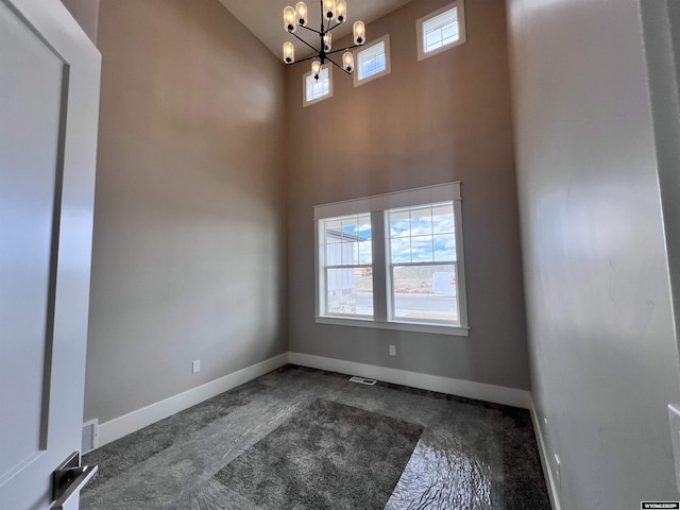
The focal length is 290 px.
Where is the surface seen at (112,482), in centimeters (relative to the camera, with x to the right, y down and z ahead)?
(-152, 152, 194)

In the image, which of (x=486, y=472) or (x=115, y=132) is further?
(x=115, y=132)

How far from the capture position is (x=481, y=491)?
1832 mm

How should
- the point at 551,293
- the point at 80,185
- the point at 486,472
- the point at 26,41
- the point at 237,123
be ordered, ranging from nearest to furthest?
the point at 26,41
the point at 80,185
the point at 551,293
the point at 486,472
the point at 237,123

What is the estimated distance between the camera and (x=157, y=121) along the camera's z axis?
9.68 feet

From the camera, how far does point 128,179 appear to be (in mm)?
2686

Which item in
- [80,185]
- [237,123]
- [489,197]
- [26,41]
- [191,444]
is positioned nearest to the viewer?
[26,41]

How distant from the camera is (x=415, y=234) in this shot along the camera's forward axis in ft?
11.9

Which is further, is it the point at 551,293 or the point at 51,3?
the point at 551,293

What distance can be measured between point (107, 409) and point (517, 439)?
11.2 ft

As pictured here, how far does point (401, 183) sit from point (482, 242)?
1.21 m

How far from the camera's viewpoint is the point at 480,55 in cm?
325

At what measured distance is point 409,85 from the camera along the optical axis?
3.69 m

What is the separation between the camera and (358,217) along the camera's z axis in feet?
13.2

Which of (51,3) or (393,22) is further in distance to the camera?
(393,22)

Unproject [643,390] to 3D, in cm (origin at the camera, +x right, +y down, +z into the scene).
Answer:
(55, 25, 53)

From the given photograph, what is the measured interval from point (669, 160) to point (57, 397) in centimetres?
135

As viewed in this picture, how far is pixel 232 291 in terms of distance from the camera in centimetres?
364

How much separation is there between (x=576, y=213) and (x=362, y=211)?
9.97 ft

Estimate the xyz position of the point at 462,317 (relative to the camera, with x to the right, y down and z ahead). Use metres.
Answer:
(1.37, 0.69, 3.24)

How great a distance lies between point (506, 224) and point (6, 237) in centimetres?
346

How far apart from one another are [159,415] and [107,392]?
1.83 feet

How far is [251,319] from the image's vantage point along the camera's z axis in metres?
3.87
